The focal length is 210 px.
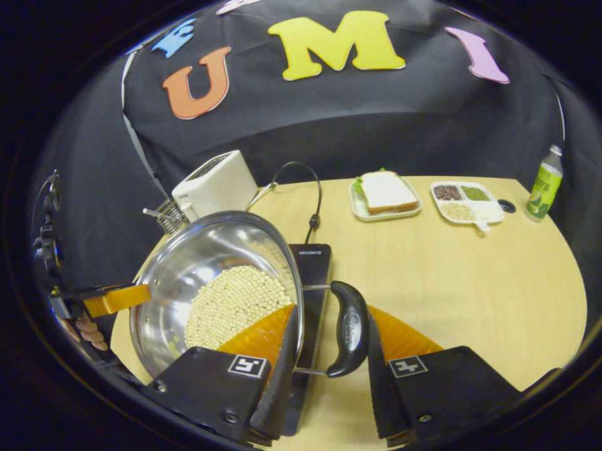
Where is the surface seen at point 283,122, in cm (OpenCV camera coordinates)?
(-6.3, -36.1, 55.0)

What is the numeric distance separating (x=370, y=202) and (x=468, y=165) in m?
0.463

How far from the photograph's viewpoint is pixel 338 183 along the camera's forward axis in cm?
54.5

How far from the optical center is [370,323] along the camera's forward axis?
10.3 centimetres

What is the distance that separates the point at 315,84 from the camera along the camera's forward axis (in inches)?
17.73

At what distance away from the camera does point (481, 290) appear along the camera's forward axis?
197 mm

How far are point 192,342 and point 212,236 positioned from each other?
16.6 cm

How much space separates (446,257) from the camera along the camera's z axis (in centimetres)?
27.0

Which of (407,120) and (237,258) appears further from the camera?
(407,120)

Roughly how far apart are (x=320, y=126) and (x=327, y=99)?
10.1 centimetres

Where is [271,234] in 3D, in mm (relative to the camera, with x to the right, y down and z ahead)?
(-28, 10, 192)

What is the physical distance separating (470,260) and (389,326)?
272 millimetres

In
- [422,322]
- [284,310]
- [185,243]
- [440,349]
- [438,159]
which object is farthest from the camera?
[438,159]

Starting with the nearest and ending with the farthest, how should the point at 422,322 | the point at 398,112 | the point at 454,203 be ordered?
the point at 422,322 < the point at 454,203 < the point at 398,112

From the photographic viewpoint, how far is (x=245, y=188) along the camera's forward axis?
53.8cm

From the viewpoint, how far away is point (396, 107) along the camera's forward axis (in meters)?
0.436

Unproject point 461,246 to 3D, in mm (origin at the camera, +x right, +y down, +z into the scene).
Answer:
(281, 41, 272)

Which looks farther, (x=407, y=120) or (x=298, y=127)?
(x=298, y=127)

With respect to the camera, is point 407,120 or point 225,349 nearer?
point 225,349

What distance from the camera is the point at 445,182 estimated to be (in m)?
0.399

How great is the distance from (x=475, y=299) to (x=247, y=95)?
31.55 inches

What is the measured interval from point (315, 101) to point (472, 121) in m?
0.499

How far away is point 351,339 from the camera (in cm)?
9.5
